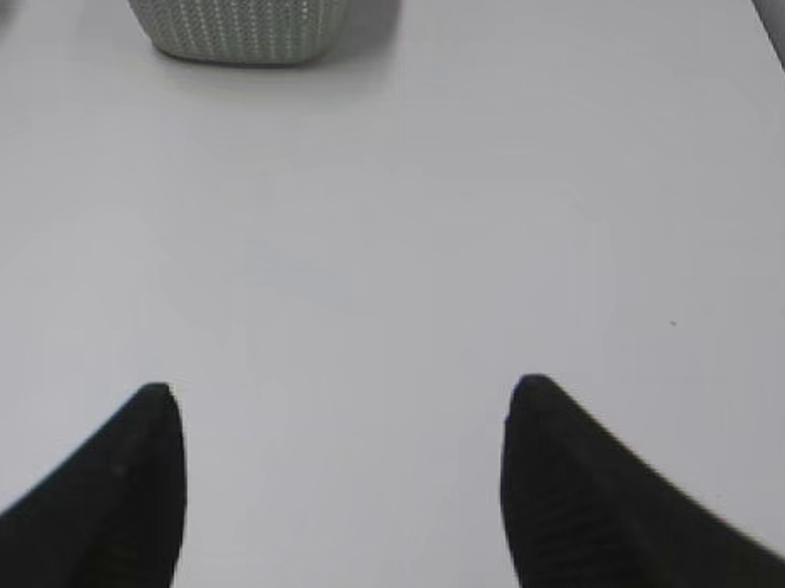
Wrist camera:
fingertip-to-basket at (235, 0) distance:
0.398m
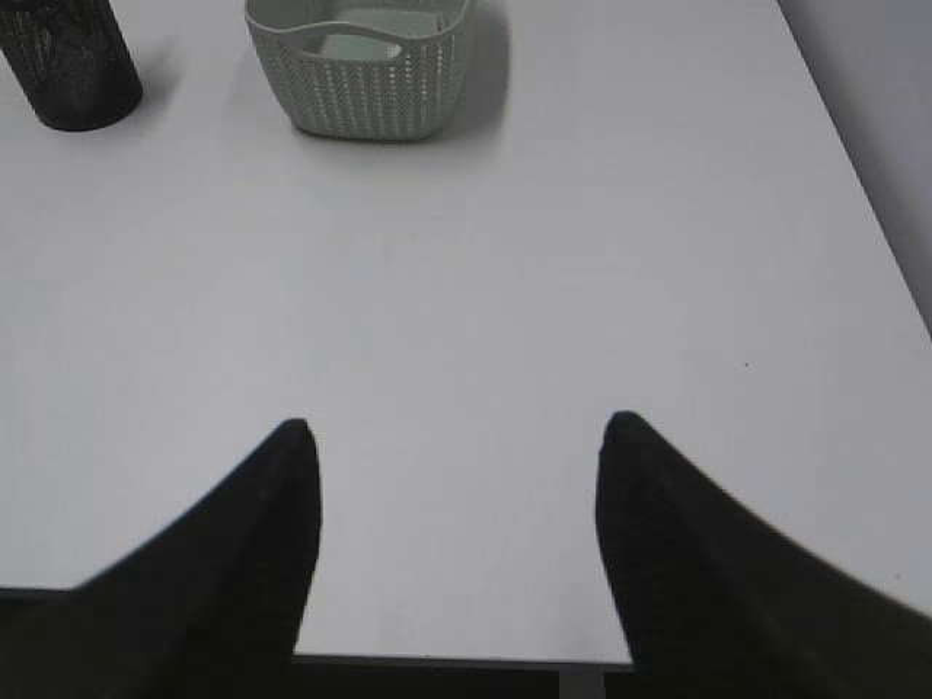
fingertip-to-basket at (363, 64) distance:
0.391m
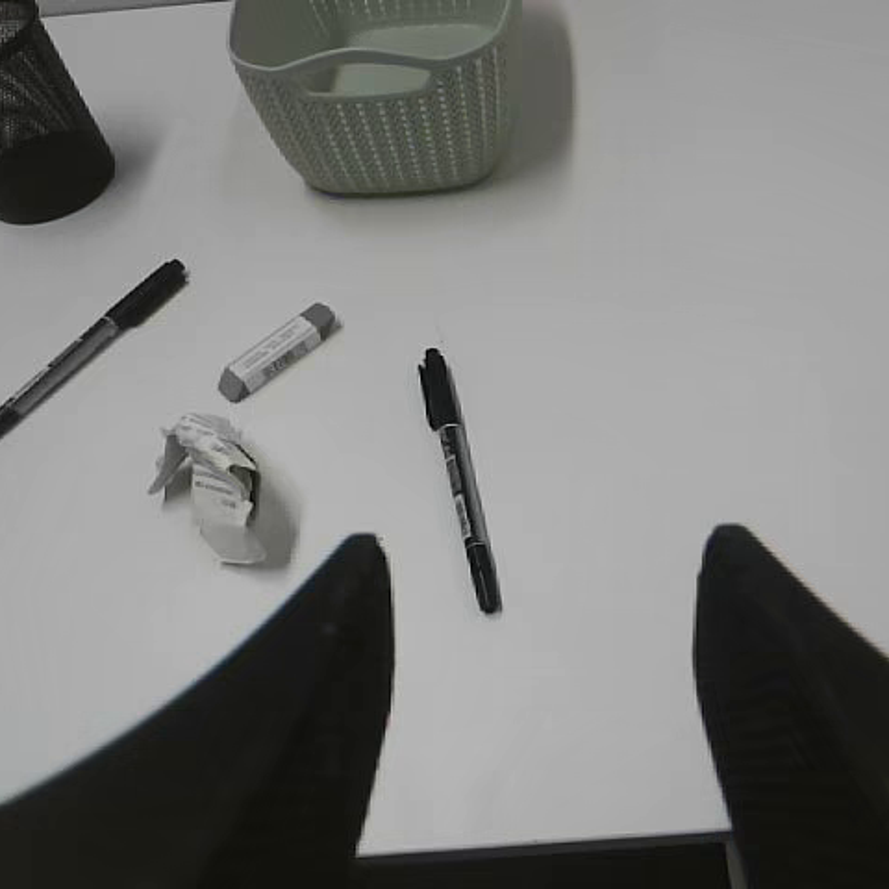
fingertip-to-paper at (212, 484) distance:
0.293m
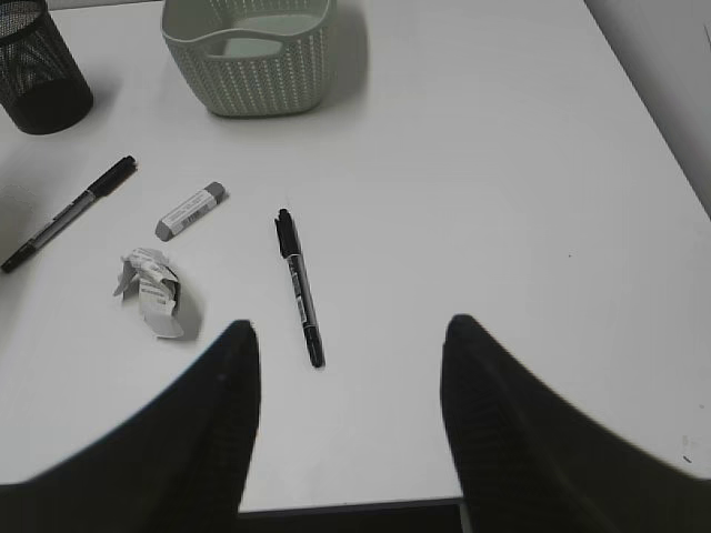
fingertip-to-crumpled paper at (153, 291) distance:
0.291m
